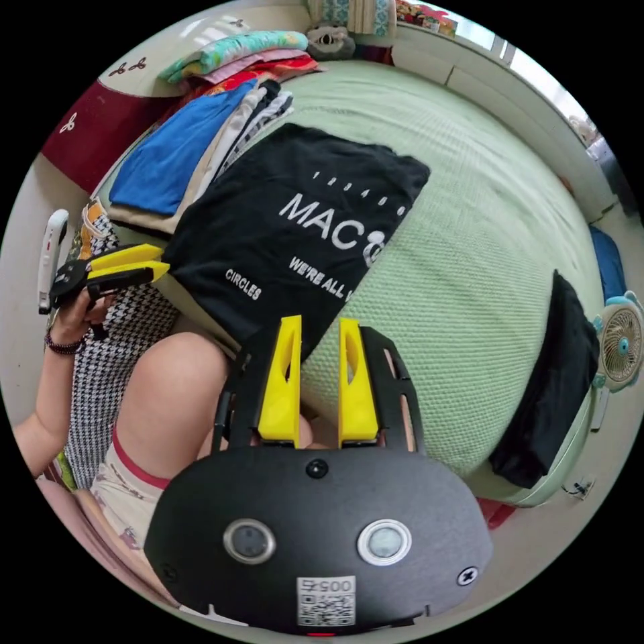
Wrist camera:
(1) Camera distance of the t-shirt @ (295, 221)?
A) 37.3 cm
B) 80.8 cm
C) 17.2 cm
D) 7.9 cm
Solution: C
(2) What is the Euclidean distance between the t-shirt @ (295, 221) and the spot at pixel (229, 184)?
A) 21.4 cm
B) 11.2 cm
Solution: B
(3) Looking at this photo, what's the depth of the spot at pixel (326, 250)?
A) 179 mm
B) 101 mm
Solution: A
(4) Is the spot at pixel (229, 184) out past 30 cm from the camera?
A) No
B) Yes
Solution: A
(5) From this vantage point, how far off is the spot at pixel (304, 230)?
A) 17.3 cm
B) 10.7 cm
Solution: A
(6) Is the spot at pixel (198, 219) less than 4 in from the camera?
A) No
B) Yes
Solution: A
